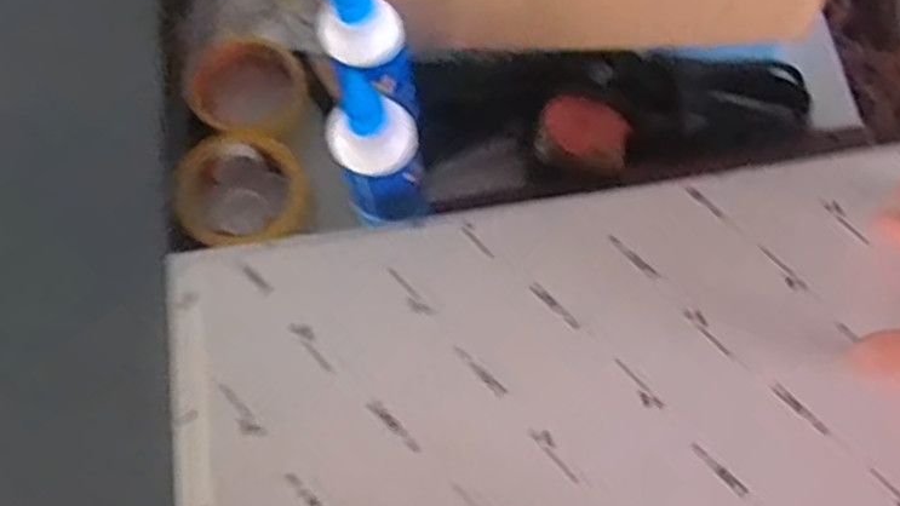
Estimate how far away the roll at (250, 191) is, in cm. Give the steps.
Edge pixels: (173, 193), (309, 193)
Actual span ≈ 10.7 cm
Apparent span = 309 - 173 = 136 px
Focal length ≈ 860 px
Depth = focal length × actual span / apparent span = 860 × 10.7 / 136 = 67.7 cm
